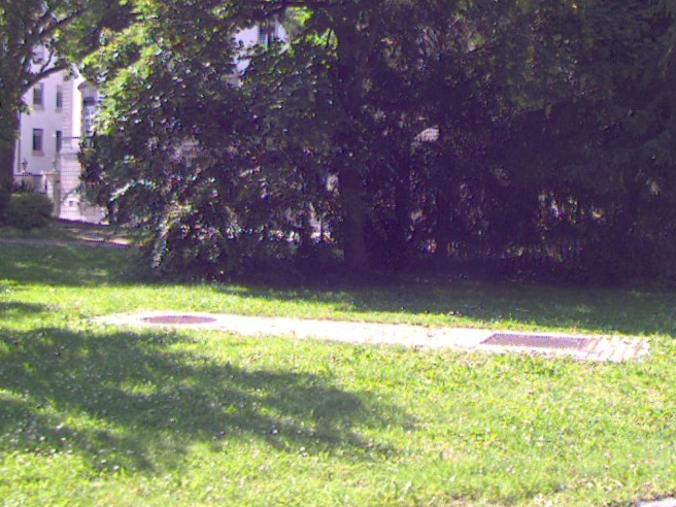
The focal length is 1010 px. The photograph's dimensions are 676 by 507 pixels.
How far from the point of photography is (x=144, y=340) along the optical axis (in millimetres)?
9008

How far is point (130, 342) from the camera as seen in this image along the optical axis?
8.82 metres

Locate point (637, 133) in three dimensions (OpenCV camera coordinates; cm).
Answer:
(513, -198, 1751)

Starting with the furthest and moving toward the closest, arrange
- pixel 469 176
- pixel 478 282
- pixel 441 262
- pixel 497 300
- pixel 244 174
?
pixel 441 262 > pixel 469 176 > pixel 478 282 > pixel 244 174 > pixel 497 300

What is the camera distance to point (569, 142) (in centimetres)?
1729

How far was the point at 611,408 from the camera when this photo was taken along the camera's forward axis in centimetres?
704

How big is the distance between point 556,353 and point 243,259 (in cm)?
1104

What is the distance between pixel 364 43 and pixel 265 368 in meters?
11.0

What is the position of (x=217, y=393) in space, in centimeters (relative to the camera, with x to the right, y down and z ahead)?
(-81, 90, 681)

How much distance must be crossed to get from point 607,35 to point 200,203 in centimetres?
751

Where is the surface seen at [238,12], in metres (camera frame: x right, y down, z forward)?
(-1.79, -4.12, 17.98)

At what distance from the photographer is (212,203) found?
1739 centimetres

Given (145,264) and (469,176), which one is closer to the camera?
(145,264)

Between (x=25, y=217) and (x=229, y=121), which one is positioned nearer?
(x=229, y=121)

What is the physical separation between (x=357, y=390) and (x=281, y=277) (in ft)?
32.3

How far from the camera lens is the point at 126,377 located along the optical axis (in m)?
7.24

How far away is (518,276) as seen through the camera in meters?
19.1

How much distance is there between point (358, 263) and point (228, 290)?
5563 mm

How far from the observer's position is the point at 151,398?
258 inches

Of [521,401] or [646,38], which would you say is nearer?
[521,401]

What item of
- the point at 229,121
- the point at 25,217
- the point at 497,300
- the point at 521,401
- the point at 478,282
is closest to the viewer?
the point at 521,401

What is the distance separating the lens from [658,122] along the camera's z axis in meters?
16.4

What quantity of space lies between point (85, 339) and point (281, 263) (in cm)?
1050
